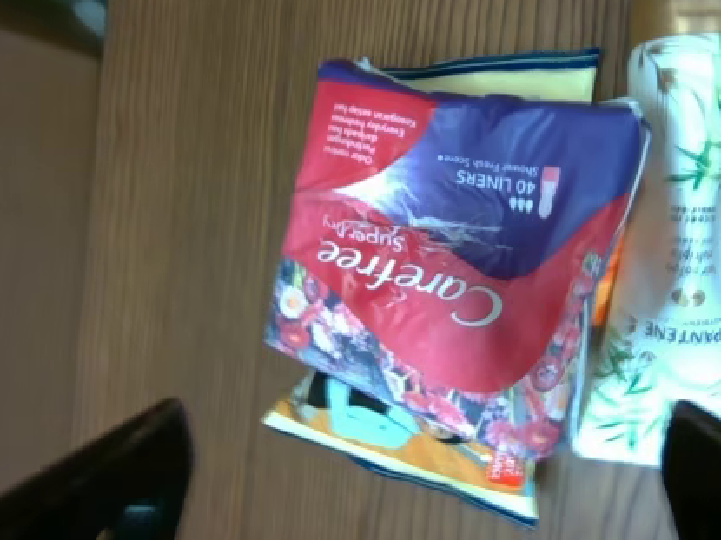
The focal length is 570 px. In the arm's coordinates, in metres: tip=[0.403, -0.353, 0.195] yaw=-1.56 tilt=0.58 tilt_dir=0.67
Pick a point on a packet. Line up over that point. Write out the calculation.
Packet: at (461, 191)
Where the gripper would land: (541, 334)
Gap right in the picture ≈ -0.027 m
Gap up in the picture ≈ 0.049 m
Picture right, in the arm's axes = (cos(yaw), sin(yaw)) = (cos(-1.56), sin(-1.56)) = (0.011, -1.000)
Picture up, in the arm's axes = (-sin(yaw), cos(yaw)) = (1.000, 0.011)
Move = gap right × picture right + gap up × picture up = -0.027 × (0.011, -1.000) + 0.049 × (1.000, 0.011) = (0.049, 0.028) m
New position = tip + move = (0.403, -0.353) + (0.049, 0.028) = (0.452, -0.325) m
Length of the move = √(0.049² + 0.028²) = 0.056 m
Lined up before moving (within 0.02 m)? 0.056 ≥ 0.02, so no
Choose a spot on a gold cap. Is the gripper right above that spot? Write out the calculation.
Gold cap: at (690, 2)
Where the gripper would land: (541, 334)
Gap right in the picture ≈ 0.050 m
Gap up in the picture ≈ 0.125 m
Picture right, in the arm's axes = (cos(yaw), sin(yaw)) = (cos(-1.56), sin(-1.56)) = (0.011, -1.000)
Picture up, in the arm's axes = (-sin(yaw), cos(yaw)) = (1.000, 0.011)
Move = gap right × picture right + gap up × picture up = 0.050 × (0.011, -1.000) + 0.125 × (1.000, 0.011) = (0.126, -0.049) m
New position = tip + move = (0.403, -0.353) + (0.126, -0.049) = (0.529, -0.402) m
Length of the move = √(0.126² + (-0.049)²) = 0.135 m
Lined up (within 0.02 m)? 0.135 ≥ 0.02, so no
